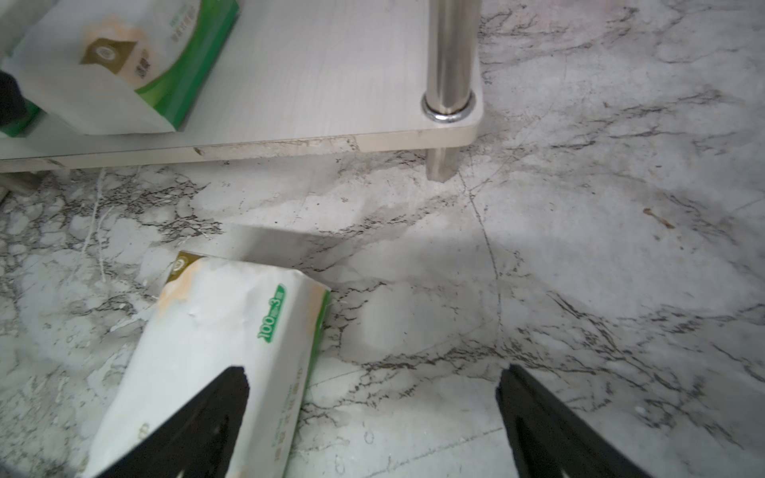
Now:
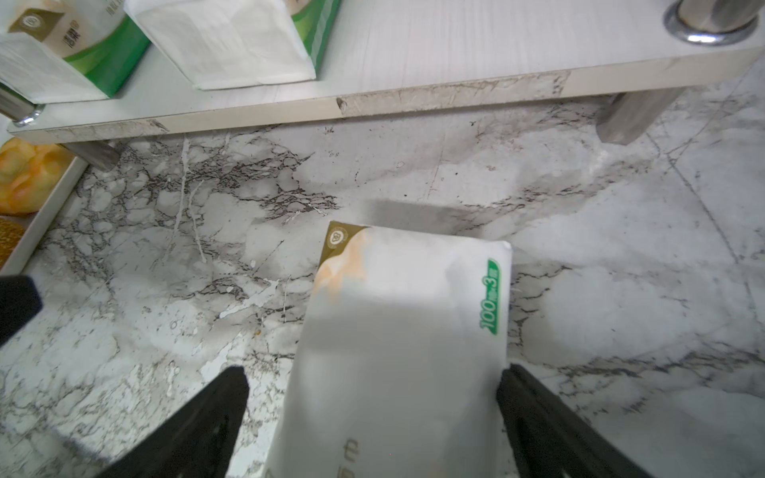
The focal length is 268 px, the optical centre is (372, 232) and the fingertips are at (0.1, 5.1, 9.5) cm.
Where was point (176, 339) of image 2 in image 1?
[70, 351]
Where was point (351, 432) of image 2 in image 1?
[147, 418]
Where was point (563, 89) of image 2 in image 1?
[359, 147]
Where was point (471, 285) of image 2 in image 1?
[260, 305]
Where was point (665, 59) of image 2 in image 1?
[413, 130]
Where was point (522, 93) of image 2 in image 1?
[331, 149]
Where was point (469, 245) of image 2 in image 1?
[271, 273]
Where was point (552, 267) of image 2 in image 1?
[373, 283]
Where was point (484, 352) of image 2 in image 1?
[255, 356]
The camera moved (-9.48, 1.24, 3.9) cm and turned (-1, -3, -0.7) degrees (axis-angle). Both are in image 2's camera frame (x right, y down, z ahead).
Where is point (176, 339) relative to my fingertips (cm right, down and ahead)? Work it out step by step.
In image 1: (70, 351)
Lens distortion: small
Without the rotation = (70, 351) rotated by (1, 3, 0.7) degrees = (101, 336)
Disparity in x = 101 - 176 = -75 px
Pixels from centre = 101 - 372 = -271 px
Depth = (focal length * move right - pixels from centre * move ahead) / disparity = (268 * (-9.48) - (-271) * 3.9) / (-75) = (-2540.64 - (-1056.9)) / (-75) = -1483.74 / (-75) = 19.8 cm
Right of the camera ~ -14.5 cm
Down from the camera ~ 7.4 cm
From the fingertips = (right, down, depth) - fingertips = (-14.5, 7.4, 19.8) - (0.1, 5.1, 9.5) = (-14.6, 2.3, 10.3) cm
Would closing now pinch that exact spot? no
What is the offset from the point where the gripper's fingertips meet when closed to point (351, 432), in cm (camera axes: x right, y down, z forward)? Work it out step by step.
In image 1: (147, 418)
Lens distortion: small
Without the rotation = (147, 418) rotated by (1, 3, 0.7) degrees = (170, 401)
Disparity in x = 170 - 351 = -181 px
Pixels from centre = 170 - 372 = -202 px
Depth = (focal length * move right - pixels from centre * move ahead) / disparity = (268 * (-9.48) - (-202) * 3.9) / (-181) = (-2540.64 - (-787.8)) / (-181) = -1752.84 / (-181) = 9.7 cm
Right of the camera ~ -0.7 cm
Down from the camera ~ 6.8 cm
From the fingertips = (right, down, depth) - fingertips = (-0.7, 6.8, 9.7) - (0.1, 5.1, 9.5) = (-0.8, 1.7, 0.2) cm
Would closing now pinch that exact spot? maybe
